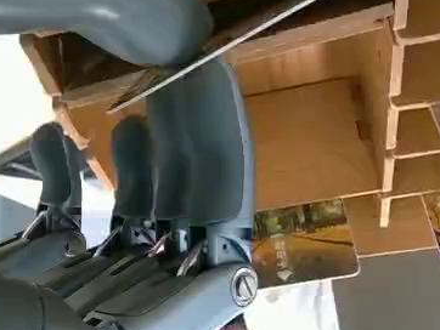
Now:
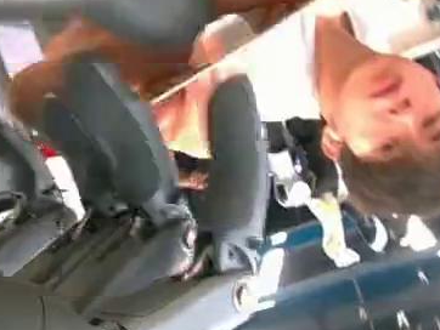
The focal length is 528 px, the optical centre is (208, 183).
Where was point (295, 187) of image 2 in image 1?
out of view
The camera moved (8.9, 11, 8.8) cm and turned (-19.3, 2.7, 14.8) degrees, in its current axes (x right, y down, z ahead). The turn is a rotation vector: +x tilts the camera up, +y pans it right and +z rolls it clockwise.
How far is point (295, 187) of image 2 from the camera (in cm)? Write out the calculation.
Same point in image 1: out of view, so can't triangulate
Depth by eye: about 179.6 cm
